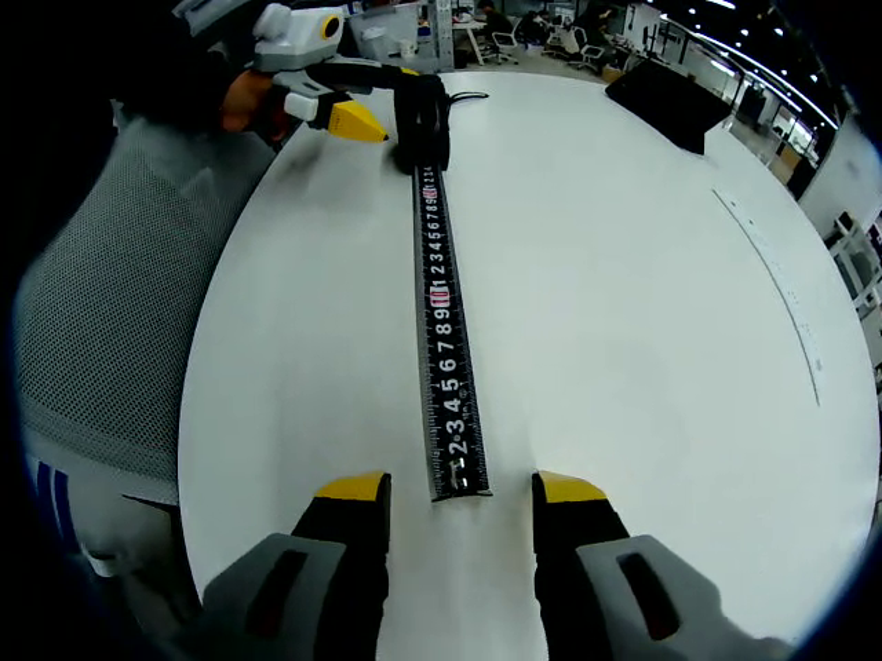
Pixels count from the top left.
Question: For a 1 cm opening, is the tape measure @ x=455, y=444 narrow enough? Answer in JSON.
Answer: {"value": false}

Question: Please report the distance between the lens and the tape measure @ x=455, y=444. Report lengths in centimetres. Answer in JSON.
Answer: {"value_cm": 13}

